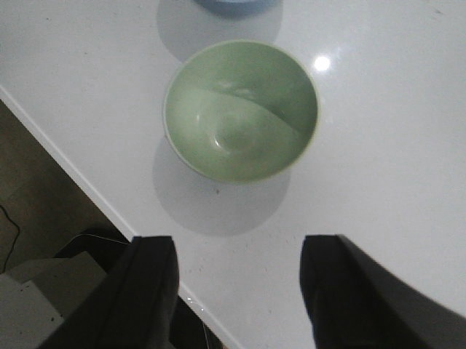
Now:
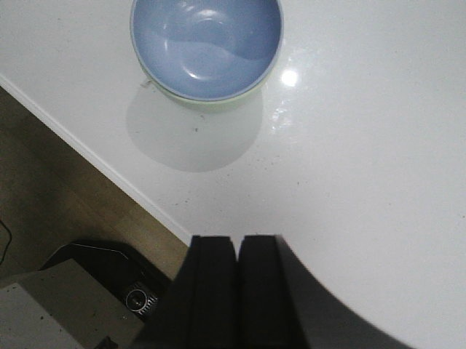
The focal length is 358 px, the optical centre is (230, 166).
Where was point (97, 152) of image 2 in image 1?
[115, 206]
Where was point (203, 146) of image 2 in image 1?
[222, 211]
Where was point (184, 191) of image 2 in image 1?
[199, 259]
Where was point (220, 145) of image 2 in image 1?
[241, 211]
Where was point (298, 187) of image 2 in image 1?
hidden
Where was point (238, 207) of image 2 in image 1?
[252, 283]
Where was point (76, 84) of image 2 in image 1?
[98, 129]
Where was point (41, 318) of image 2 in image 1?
[52, 319]
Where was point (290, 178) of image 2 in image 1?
hidden
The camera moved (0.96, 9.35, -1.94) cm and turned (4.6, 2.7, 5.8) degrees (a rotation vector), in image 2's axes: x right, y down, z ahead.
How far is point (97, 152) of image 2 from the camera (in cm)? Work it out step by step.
In image 1: (115, 206)
Lens distortion: small
With the camera's turn undone = (115, 206) rotated by (-4.6, -2.7, -5.8) degrees = (101, 249)
Disparity in y = 249 - 152 = 97 px
Pixels from centre = 249 - 166 = 83 px
Depth = (focal length * move down - pixels from centre * move ahead) / disparity = (358 * 9.35 - 83 * (-1.94)) / 97 = (3347.3 - (-161.02)) / 97 = 3508.32 / 97 = 36.2 cm
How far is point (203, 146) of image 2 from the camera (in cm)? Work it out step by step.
In image 1: (222, 211)
Lens distortion: small
With the camera's turn undone = (222, 211) rotated by (-4.6, -2.7, -5.8) degrees = (211, 242)
Disparity in y = 242 - 146 = 96 px
Pixels from centre = 242 - 166 = 76 px
Depth = (focal length * move down - pixels from centre * move ahead) / disparity = (358 * 9.35 - 76 * (-1.94)) / 96 = (3347.3 - (-147.44)) / 96 = 3494.74 / 96 = 36.4 cm
